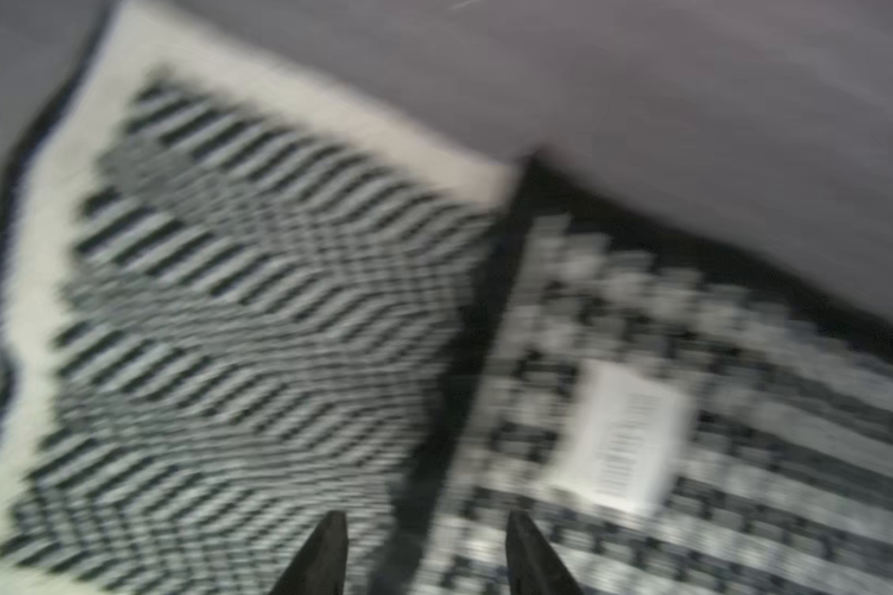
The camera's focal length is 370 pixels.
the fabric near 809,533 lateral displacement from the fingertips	Right by 15.5cm.
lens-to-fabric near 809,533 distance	15.4cm.
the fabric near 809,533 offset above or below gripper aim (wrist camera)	Down by 5.6cm.
